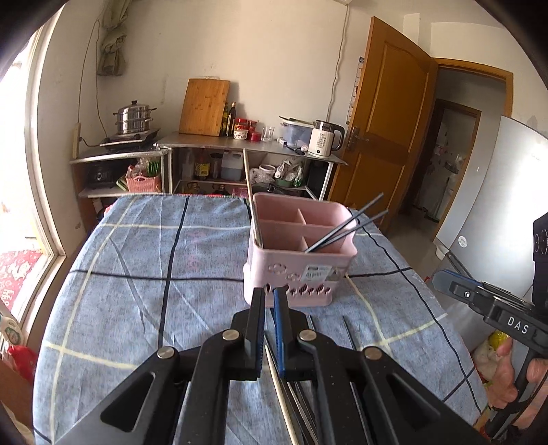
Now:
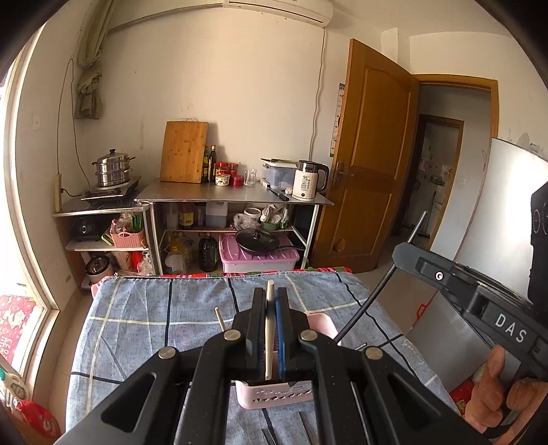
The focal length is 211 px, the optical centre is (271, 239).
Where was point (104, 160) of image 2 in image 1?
[126, 109]
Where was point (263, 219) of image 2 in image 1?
[277, 175]
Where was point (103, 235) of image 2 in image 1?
[118, 181]
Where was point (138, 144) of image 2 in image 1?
[159, 99]
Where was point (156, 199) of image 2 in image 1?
[175, 144]
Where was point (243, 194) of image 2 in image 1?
[260, 147]
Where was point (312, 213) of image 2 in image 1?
[325, 172]
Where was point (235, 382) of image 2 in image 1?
[243, 279]
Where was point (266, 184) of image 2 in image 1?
[283, 141]
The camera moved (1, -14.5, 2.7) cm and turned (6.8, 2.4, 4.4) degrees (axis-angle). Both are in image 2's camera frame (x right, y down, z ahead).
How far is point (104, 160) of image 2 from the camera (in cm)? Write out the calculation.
In image 1: (126, 109)
Lens distortion: too large to triangulate
Estimated depth ~ 88.8 cm
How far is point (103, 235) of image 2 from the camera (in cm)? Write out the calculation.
In image 1: (118, 181)
Lens distortion: too large to triangulate
Estimated depth ~ 100.9 cm
